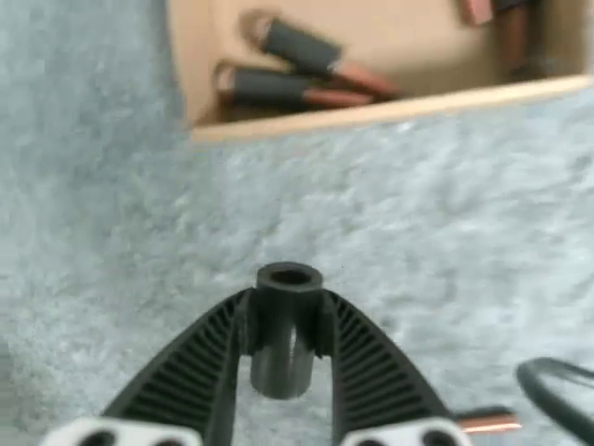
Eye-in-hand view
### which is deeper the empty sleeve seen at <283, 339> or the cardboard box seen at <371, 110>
the cardboard box

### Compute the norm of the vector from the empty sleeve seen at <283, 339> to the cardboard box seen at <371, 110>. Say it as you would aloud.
four inches

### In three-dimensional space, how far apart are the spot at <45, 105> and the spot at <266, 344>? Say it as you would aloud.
eight inches

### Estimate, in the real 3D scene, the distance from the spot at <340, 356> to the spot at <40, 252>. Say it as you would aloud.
nine inches

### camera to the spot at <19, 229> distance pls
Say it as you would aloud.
ten inches

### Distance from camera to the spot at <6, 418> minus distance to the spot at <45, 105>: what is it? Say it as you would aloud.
two inches

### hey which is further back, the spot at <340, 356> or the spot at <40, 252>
the spot at <40, 252>

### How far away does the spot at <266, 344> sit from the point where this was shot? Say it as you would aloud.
five inches

